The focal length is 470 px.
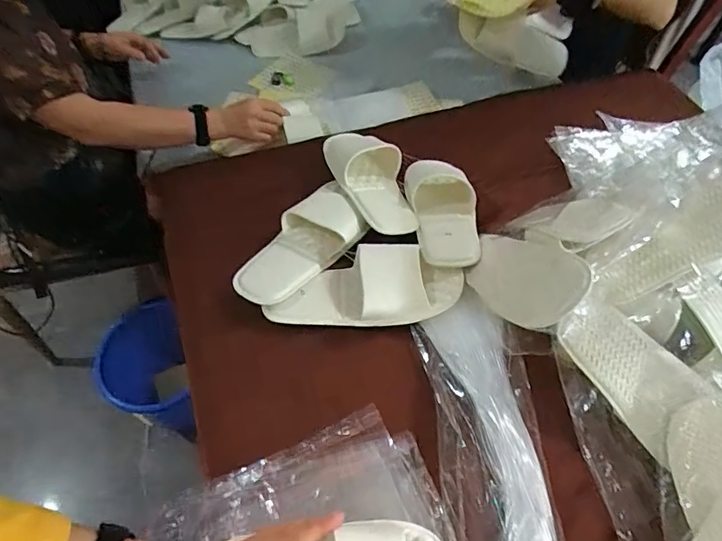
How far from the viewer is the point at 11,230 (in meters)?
1.008

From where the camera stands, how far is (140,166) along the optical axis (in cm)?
89.9

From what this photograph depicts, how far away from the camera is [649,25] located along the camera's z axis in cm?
102.4

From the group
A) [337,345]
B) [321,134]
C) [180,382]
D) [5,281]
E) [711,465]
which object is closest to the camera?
[711,465]

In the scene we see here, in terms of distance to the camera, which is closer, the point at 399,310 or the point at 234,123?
the point at 399,310

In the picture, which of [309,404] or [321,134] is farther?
[321,134]

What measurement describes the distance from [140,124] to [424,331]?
2.081ft

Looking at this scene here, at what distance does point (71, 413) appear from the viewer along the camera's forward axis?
1.322 meters

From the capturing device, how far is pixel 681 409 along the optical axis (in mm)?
508

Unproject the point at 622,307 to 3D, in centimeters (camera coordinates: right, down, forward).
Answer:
(29.9, 4.3, 54.2)

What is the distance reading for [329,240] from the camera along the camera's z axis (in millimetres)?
689

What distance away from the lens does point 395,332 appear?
62.9cm

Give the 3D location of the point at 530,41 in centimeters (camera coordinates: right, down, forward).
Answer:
(38.5, -52.0, 107.3)

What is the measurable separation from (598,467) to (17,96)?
1003 mm

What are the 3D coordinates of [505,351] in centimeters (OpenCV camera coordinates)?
(18.0, 10.1, 59.0)

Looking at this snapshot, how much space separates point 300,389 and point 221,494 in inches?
7.14

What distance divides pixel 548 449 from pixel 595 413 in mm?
70

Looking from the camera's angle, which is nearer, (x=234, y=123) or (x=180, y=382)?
(x=234, y=123)

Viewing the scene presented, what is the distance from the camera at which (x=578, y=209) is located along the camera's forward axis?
22.81 inches

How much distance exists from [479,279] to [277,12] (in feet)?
2.955

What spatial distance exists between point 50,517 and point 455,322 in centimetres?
45.7

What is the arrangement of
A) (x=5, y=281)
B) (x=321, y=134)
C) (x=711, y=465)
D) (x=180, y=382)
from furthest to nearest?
(x=180, y=382), (x=5, y=281), (x=321, y=134), (x=711, y=465)

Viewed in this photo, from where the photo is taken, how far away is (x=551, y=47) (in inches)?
42.60
